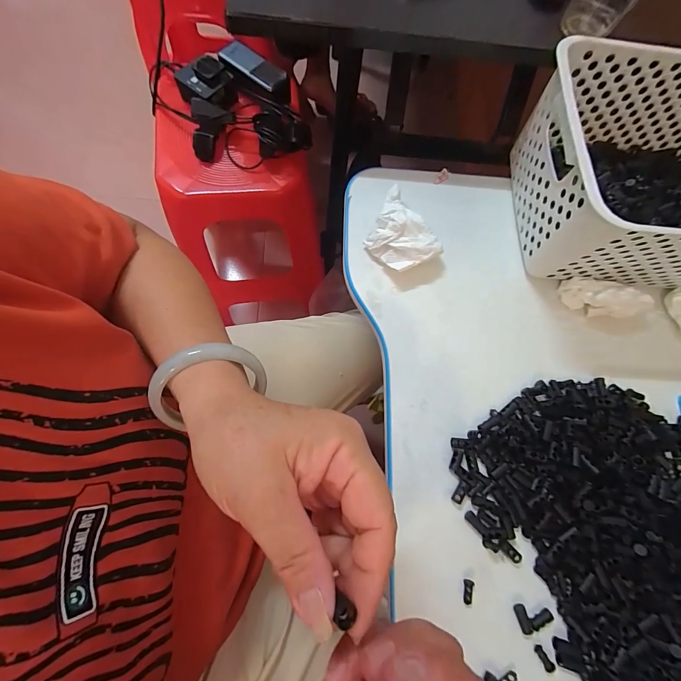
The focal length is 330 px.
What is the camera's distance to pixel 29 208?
20.8 centimetres

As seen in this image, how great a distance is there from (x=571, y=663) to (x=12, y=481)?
0.398 meters

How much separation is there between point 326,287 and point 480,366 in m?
0.550

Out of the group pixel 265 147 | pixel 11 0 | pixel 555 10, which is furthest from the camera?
pixel 11 0

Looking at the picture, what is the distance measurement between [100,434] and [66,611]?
8.9cm

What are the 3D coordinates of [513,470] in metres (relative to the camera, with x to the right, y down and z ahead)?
(0.153, 0.115, 0.295)

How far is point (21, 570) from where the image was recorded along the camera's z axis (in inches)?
6.39

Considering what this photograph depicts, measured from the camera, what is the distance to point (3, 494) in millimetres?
161

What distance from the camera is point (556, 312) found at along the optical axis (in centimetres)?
35.5

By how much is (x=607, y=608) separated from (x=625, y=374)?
20.7 centimetres

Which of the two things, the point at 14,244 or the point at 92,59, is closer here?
the point at 14,244

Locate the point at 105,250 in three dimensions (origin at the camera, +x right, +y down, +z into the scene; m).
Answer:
(-0.171, -0.065, 0.243)

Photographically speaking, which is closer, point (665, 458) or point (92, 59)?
point (665, 458)

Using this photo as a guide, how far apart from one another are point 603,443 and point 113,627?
38.8 cm

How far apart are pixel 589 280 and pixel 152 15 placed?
1059 millimetres

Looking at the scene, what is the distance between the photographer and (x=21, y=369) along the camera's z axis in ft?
0.586

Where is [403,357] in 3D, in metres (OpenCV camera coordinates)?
(0.062, 0.017, 0.326)

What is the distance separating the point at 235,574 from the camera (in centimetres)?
31.5

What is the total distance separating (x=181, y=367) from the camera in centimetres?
19.3

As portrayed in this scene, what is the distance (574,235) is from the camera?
294 mm

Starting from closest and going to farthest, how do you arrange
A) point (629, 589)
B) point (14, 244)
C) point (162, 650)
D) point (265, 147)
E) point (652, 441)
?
point (14, 244) → point (162, 650) → point (629, 589) → point (652, 441) → point (265, 147)

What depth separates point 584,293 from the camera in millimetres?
343

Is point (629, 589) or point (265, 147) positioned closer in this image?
point (629, 589)
